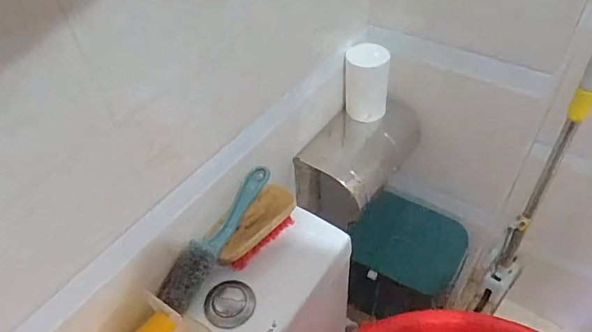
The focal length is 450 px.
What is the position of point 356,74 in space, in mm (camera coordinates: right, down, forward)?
(89, -136, 662)

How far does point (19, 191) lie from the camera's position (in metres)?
0.421

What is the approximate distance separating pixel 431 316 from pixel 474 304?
1.574ft

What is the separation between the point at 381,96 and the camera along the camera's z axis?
701 millimetres

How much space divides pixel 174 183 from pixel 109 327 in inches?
6.72

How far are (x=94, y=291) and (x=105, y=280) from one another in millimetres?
15

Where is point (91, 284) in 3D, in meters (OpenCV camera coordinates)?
(-0.211, 0.122, 0.463)

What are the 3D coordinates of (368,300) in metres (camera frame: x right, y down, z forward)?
(0.134, 0.251, 0.831)

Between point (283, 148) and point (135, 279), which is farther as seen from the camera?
point (283, 148)

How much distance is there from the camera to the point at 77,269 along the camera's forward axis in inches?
17.94

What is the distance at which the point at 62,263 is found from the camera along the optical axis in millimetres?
448

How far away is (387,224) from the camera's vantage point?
85.7cm

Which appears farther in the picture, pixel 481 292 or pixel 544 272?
pixel 544 272

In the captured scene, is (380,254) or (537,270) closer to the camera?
(380,254)

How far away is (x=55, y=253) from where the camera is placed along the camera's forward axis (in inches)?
17.45

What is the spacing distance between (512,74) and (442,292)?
1.364ft

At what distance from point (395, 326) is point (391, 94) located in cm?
36.2

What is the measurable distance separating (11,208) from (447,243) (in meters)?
0.712

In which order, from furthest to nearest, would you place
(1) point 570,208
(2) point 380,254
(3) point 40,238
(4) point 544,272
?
1. (4) point 544,272
2. (1) point 570,208
3. (2) point 380,254
4. (3) point 40,238

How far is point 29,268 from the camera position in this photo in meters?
0.428

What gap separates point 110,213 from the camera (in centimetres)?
47.0

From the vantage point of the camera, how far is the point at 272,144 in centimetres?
66.8

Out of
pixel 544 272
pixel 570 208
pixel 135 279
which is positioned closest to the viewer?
pixel 135 279
